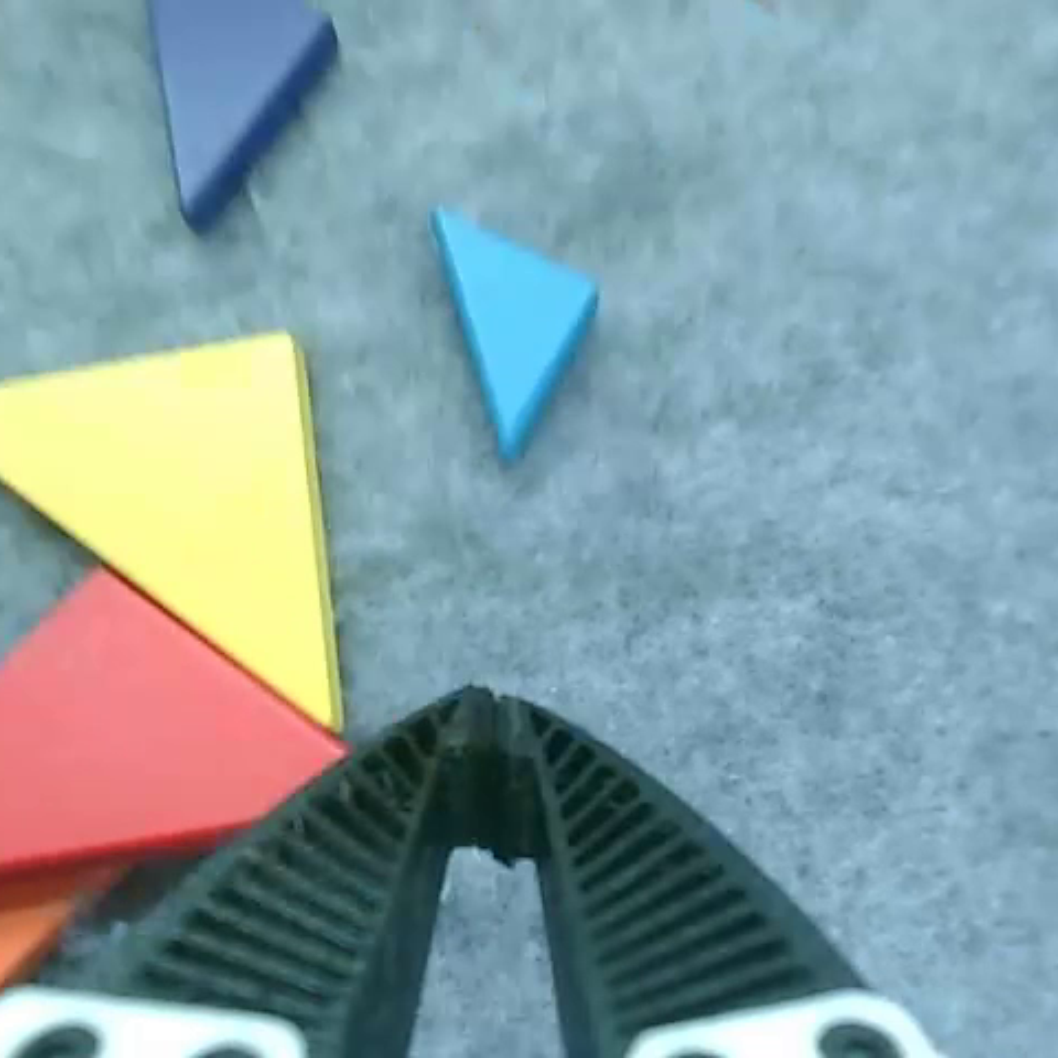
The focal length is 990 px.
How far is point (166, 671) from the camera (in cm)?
15.7
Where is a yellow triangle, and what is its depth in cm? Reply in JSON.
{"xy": [173, 461], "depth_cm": 16.9}
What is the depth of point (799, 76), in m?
0.192
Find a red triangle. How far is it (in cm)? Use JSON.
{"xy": [115, 739], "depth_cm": 15.3}
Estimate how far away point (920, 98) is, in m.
0.190
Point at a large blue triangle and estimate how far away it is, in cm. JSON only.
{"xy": [525, 307], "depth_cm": 17.2}
